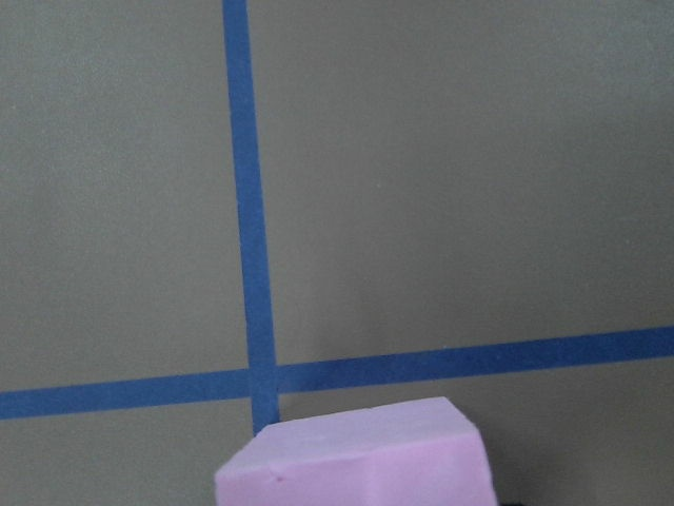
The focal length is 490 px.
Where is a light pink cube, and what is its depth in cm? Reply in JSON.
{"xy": [415, 452], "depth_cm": 11.1}
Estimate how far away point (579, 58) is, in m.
0.185
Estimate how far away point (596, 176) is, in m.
0.178
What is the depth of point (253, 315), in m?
0.182
